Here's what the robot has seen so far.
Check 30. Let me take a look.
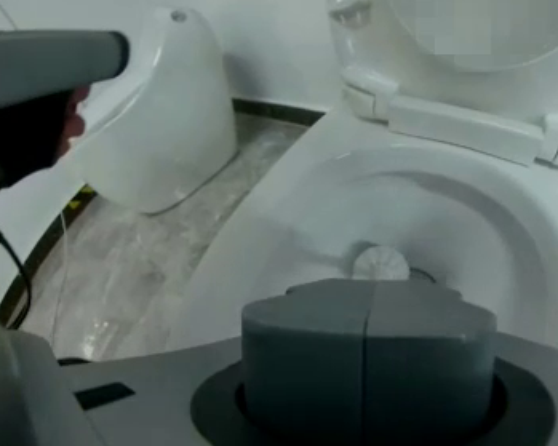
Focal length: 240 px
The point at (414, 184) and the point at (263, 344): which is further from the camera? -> Checking the point at (414, 184) against the point at (263, 344), the farther from the camera turns out to be the point at (414, 184).
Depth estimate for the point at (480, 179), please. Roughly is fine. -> The camera depth at the point at (480, 179) is 8 in.
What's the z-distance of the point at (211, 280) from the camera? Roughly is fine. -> Seen from the camera, the point at (211, 280) lies at a depth of 9 in.
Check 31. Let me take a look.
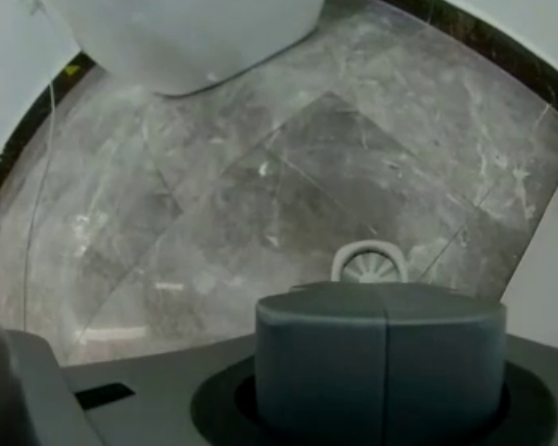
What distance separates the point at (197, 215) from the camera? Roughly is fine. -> The camera is separated from the point at (197, 215) by 19 in.
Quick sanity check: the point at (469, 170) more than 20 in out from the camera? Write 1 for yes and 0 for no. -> 0
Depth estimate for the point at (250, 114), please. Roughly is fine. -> The estimated depth of the point at (250, 114) from the camera is 20 in.
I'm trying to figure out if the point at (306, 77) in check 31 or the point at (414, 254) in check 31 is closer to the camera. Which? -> Comparing the point at (306, 77) in check 31 with the point at (414, 254) in check 31, the nearer to the camera is the point at (414, 254) in check 31.
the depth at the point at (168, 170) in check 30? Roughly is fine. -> The depth of the point at (168, 170) in check 30 is 34 in.
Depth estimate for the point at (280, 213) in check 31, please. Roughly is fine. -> Relative to the camera, the point at (280, 213) in check 31 sits at a depth of 17 in.
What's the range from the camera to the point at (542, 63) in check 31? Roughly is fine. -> From the lens, the point at (542, 63) in check 31 is about 10 in away.
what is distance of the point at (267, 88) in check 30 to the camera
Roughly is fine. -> The range from the camera to the point at (267, 88) in check 30 is 39 in.
